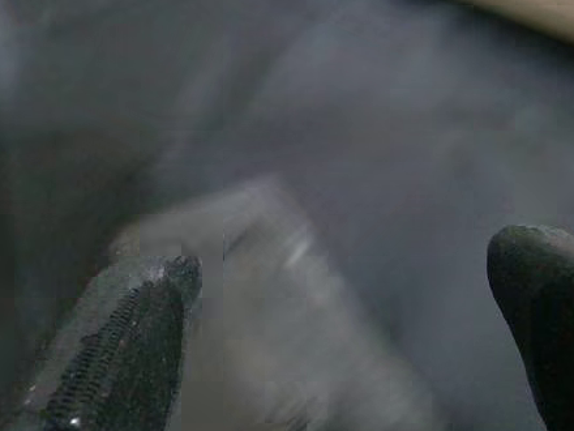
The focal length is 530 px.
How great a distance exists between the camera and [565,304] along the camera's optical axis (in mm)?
75

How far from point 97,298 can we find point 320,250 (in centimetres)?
8.7

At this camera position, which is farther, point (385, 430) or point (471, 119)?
point (471, 119)

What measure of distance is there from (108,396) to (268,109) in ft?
0.544

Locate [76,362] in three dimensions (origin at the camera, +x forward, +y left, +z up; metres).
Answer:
(0.065, 0.025, -0.018)

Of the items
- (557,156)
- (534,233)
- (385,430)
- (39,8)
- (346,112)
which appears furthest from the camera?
(39,8)

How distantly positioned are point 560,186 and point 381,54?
0.103 meters

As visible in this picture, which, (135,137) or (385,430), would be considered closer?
(385,430)

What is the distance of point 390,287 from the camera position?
0.462 ft

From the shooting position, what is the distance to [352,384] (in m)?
0.119

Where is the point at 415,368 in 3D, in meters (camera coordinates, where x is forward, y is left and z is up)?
(0.119, -0.029, -0.034)

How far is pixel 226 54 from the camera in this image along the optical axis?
25.2 cm

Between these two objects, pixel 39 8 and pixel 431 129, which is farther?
pixel 39 8

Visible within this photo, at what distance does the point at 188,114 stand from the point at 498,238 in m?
0.156

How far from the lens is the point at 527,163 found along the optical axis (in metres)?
0.174

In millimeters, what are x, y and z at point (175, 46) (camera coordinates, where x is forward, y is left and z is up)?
(264, 56, 84)

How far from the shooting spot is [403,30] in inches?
9.56

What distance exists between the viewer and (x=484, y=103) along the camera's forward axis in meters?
0.199

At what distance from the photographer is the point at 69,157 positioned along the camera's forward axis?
0.712 ft

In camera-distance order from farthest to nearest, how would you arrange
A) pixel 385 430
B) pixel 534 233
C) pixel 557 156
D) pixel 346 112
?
pixel 346 112
pixel 557 156
pixel 385 430
pixel 534 233

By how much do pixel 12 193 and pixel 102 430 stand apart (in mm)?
172

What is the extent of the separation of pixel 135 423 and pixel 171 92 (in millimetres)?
187

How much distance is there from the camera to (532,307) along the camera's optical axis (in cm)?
8.4
